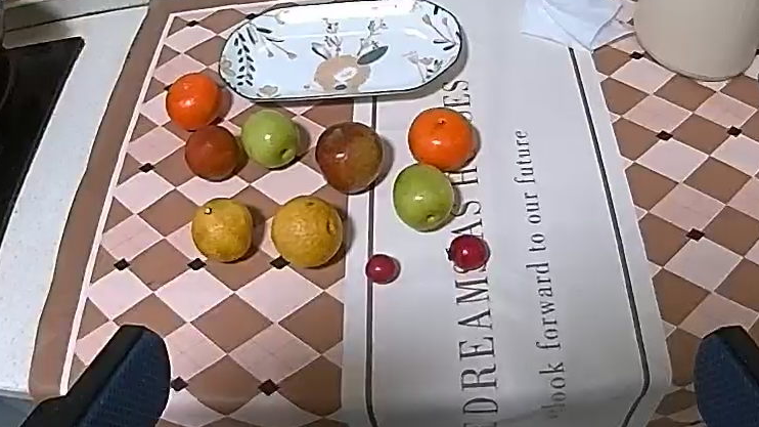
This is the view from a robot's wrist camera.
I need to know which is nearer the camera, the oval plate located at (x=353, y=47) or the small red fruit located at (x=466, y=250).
the small red fruit
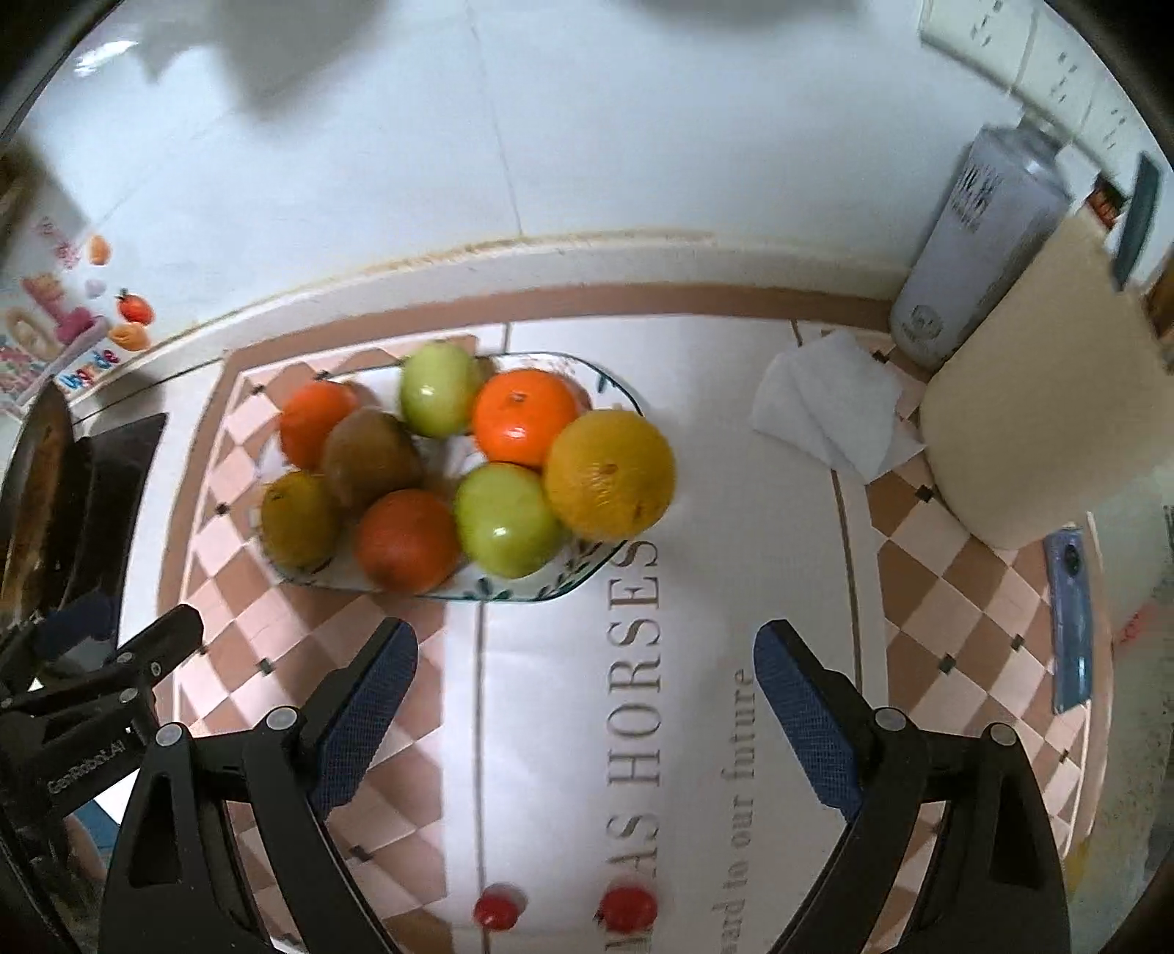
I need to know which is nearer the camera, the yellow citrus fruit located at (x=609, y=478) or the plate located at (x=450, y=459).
the yellow citrus fruit
